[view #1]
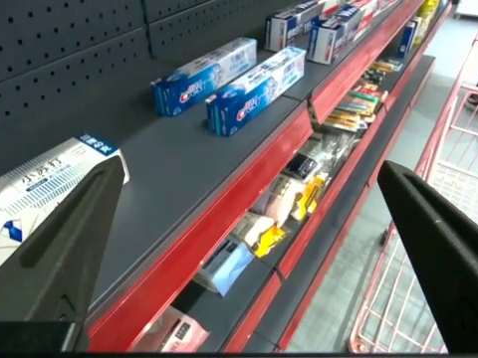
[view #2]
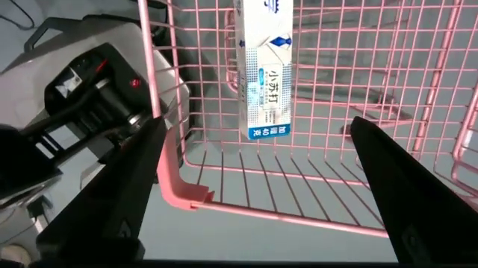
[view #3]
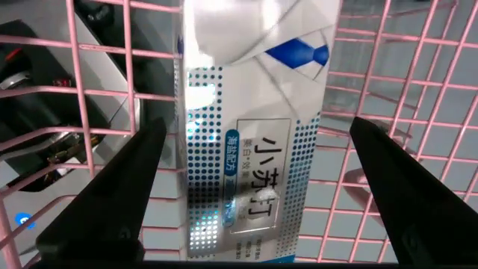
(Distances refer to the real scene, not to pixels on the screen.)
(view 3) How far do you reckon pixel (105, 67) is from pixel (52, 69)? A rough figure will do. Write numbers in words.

Five inches.

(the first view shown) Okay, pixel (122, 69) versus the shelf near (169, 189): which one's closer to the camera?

The shelf near (169, 189).

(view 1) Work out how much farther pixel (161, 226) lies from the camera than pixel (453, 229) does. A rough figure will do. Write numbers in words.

Eight inches.

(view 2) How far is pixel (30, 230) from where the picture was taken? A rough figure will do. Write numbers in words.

Forty-seven inches.

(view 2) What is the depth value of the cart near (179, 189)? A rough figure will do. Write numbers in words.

Eleven inches.

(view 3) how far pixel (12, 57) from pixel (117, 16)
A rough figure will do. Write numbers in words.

Nine inches.

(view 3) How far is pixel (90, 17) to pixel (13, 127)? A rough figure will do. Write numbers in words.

Fourteen inches.

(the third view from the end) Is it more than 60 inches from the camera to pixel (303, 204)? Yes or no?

No.

